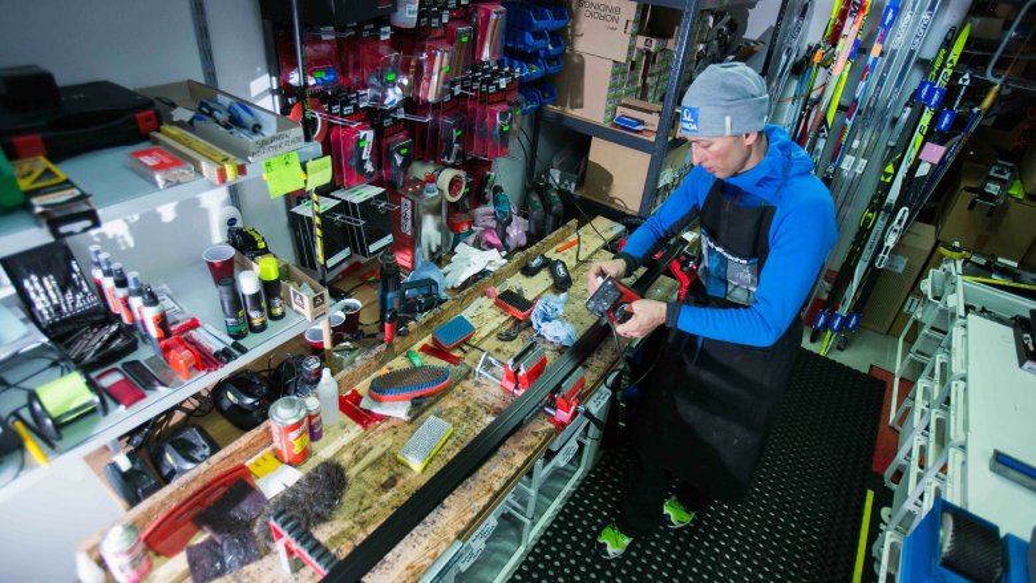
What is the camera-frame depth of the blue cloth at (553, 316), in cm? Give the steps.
Opposite edges: (553, 293), (553, 344)
Physical size across the line of sight ~ 18.6 cm
Size in the image = 344 - 293 = 51 px
Focal length ~ 560 px
Distance from the camera = focal length * physical size / size in the image = 560 * 18.6 / 51 = 204.2 cm
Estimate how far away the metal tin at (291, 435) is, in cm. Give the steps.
Opposite edges: (285, 396), (294, 465)
Physical size across the line of sight ~ 17.7 cm
Size in the image = sqrt((294 - 285)**2 + (465 - 396)**2) = 70 px
Distance from the camera = focal length * physical size / size in the image = 560 * 17.7 / 70 = 141.6 cm
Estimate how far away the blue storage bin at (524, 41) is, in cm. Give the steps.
Opposite edges: (505, 41), (549, 42)
Physical size across the line of sight ~ 20.0 cm
Size in the image = sqrt((549 - 505)**2 + (42 - 41)**2) = 44 px
Distance from the camera = focal length * physical size / size in the image = 560 * 20.0 / 44 = 254.5 cm
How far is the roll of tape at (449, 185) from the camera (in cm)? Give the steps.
Opposite edges: (451, 167), (451, 202)
Physical size across the line of sight ~ 14.9 cm
Size in the image = 202 - 167 = 35 px
Distance from the camera = focal length * physical size / size in the image = 560 * 14.9 / 35 = 238.4 cm
